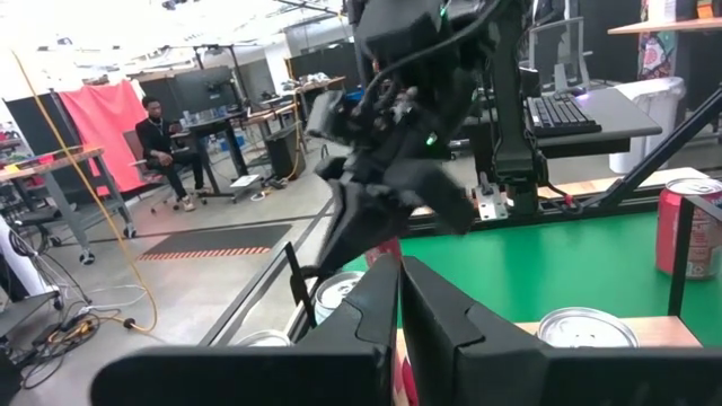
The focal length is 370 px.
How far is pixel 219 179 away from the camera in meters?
4.768

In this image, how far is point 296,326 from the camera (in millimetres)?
543

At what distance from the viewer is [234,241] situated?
3.211 metres

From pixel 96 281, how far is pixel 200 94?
1995mm

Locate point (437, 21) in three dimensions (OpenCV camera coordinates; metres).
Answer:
(0.051, -0.129, 0.254)

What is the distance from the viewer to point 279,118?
5.055 m

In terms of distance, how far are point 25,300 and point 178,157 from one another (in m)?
1.877

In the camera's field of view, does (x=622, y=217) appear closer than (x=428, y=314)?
No

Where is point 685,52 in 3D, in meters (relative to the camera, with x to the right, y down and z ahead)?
(2.325, -1.115, 2.620)

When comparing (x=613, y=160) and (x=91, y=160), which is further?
(x=91, y=160)

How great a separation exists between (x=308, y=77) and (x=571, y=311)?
17.789ft

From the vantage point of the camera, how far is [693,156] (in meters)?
2.820

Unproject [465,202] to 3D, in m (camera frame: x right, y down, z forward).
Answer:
(0.066, -0.003, 0.238)

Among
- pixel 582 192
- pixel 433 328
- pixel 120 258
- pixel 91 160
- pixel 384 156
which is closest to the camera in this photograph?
pixel 433 328

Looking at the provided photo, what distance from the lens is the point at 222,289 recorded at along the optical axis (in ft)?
8.230

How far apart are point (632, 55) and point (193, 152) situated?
4626mm

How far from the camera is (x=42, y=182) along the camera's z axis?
3.640 meters

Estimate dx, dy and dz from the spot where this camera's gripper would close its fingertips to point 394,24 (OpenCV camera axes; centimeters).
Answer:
(1.1, -14.4, 14.0)

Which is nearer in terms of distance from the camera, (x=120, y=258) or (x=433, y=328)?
(x=433, y=328)

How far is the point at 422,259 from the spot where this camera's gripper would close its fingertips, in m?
0.568

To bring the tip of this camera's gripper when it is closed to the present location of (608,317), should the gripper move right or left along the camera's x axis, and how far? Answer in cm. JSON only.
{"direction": "right", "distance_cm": 24.5}

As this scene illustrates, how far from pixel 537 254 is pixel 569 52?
11.773 feet

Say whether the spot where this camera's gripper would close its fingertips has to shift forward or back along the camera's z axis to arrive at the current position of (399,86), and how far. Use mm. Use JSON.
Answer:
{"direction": "forward", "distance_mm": 176}

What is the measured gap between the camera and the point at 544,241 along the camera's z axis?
0.626 m

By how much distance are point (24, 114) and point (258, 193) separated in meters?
2.359

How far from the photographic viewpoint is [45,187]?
11.463 feet

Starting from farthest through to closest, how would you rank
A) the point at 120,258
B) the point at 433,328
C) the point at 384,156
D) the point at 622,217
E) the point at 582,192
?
the point at 120,258, the point at 582,192, the point at 622,217, the point at 384,156, the point at 433,328
